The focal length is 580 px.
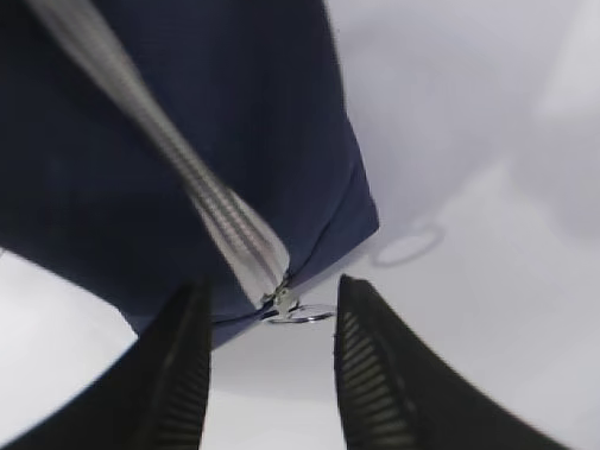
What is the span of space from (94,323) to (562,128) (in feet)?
0.85

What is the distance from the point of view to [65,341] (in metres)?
0.30

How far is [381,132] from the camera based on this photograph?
12.18 inches

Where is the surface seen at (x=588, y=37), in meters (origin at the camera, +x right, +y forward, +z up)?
(0.149, 0.306, 0.097)

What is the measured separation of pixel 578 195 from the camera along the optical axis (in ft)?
0.96

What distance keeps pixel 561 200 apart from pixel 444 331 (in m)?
0.09

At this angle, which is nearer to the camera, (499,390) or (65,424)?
(65,424)

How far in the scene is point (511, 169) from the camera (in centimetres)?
29.9

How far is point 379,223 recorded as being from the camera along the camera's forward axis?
296 mm

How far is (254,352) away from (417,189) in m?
0.12

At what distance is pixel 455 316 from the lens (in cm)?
28.7

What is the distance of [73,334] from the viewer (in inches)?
11.95

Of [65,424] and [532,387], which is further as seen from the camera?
[532,387]

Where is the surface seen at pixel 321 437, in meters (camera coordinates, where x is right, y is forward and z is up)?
(0.010, 0.281, -0.100)

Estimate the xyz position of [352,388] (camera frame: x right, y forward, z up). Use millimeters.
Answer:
(9, 104, -28)

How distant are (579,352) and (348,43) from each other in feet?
0.63

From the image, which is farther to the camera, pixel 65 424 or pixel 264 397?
pixel 264 397

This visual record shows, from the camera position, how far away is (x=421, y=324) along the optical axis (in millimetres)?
287

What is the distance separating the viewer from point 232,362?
29.2cm

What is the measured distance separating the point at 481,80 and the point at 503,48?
0.070ft

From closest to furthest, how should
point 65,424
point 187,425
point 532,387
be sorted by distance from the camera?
point 65,424, point 187,425, point 532,387

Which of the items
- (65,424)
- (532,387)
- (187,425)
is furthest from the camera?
(532,387)

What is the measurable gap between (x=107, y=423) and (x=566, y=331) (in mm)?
258
